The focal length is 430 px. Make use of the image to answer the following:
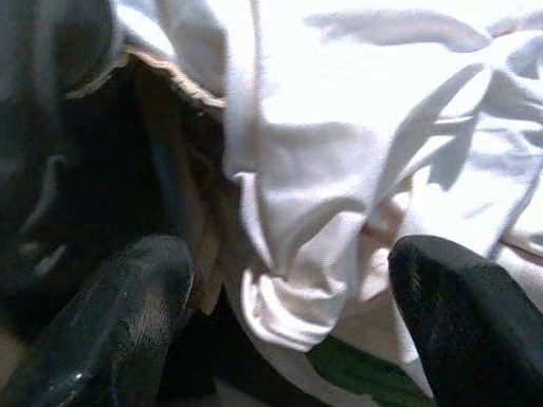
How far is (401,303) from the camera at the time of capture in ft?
0.337

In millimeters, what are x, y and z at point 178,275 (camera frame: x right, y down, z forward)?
(-21, 16, 95)

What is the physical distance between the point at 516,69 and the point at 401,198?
0.075m

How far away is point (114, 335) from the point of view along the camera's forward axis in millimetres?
63

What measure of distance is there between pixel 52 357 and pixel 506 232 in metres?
0.206

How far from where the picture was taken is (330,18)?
16.3cm

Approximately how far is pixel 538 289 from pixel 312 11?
0.572 ft

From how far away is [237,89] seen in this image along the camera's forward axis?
16.7cm

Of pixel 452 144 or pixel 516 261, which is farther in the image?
pixel 516 261

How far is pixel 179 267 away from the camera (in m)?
0.096

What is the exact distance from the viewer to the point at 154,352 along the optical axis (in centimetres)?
8.1

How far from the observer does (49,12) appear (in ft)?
0.440

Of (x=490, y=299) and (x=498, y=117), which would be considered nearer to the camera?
(x=490, y=299)

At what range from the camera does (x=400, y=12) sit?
0.164 meters

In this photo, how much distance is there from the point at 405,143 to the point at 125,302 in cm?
12.1

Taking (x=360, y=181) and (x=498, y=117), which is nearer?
(x=360, y=181)

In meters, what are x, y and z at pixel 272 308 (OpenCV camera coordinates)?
(0.001, 0.044, 0.177)

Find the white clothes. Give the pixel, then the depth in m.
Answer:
(359, 123), 0.152 m
